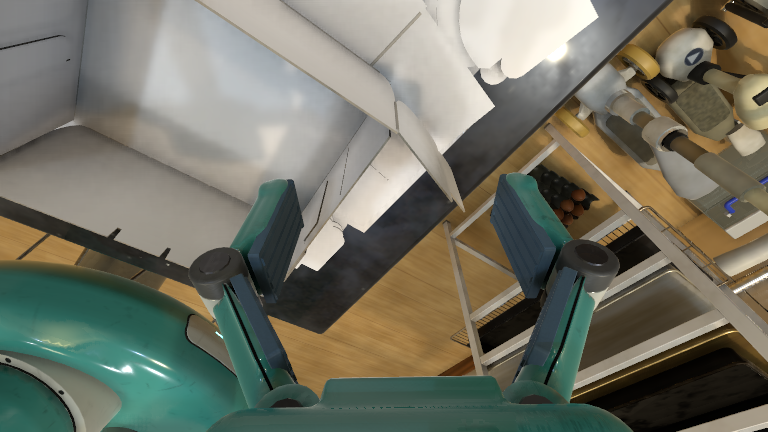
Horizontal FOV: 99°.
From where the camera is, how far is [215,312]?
0.094 meters

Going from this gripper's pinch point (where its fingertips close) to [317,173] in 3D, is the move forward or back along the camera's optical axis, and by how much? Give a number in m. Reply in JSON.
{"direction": "forward", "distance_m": 0.078}

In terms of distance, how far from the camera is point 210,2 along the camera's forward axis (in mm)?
105

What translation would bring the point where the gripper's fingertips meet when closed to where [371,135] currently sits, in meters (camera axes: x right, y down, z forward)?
(-0.011, -0.035, 0.021)

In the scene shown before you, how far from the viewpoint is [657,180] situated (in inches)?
45.65

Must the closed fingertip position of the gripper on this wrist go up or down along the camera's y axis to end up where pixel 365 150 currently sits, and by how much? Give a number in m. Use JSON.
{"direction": "up", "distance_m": 0.027}

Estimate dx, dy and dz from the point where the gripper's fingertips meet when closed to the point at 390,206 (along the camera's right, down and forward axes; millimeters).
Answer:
(-1, -3, 101)

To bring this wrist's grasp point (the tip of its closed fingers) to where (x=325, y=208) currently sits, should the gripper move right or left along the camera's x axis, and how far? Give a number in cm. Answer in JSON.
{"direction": "left", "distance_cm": 3.6}

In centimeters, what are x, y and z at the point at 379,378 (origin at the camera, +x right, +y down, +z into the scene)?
(-0.1, 3.0, 6.1)

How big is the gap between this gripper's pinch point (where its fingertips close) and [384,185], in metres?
0.087

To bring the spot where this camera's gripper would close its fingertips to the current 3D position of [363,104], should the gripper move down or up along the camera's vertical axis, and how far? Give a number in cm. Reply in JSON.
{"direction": "up", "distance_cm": 3.9}

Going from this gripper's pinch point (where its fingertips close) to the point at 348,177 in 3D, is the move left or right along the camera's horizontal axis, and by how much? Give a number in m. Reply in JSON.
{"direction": "left", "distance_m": 0.022}

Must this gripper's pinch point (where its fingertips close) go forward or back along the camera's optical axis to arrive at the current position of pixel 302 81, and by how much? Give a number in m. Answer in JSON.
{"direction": "forward", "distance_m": 0.043}

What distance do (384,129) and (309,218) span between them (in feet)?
0.268

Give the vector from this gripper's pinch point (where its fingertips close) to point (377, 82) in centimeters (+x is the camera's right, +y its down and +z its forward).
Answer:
(-0.8, -6.2, 2.4)

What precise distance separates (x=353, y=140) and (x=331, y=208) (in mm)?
54

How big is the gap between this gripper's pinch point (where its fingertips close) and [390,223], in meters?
0.111

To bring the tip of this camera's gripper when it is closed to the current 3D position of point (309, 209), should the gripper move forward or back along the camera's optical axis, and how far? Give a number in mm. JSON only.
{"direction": "forward", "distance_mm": 76}

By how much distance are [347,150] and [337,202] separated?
52 mm

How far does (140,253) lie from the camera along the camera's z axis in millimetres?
266
